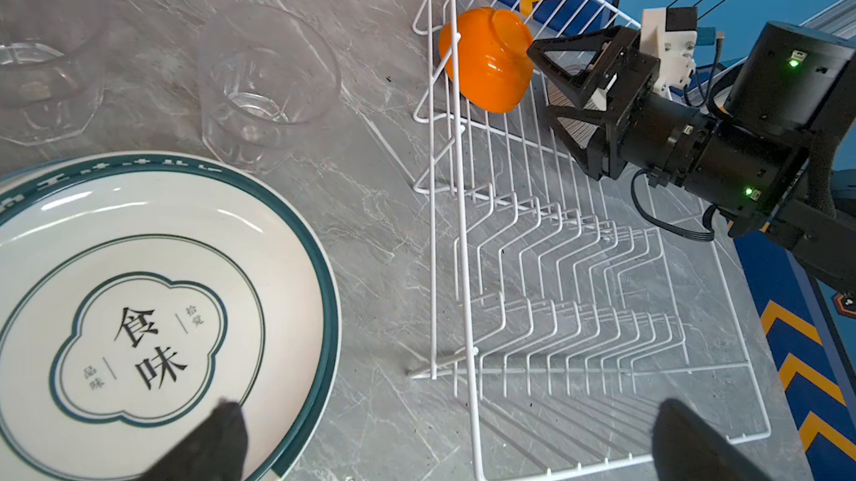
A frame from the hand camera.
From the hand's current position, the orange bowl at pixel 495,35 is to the right.
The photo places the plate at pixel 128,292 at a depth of 23.1 centimeters.
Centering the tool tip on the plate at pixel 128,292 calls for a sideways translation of 17.6 centimeters left.
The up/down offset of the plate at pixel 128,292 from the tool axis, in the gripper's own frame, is 6.5 centimeters down.
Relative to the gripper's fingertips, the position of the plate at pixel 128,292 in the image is higher.
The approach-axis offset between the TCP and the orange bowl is 38.2 centimeters.
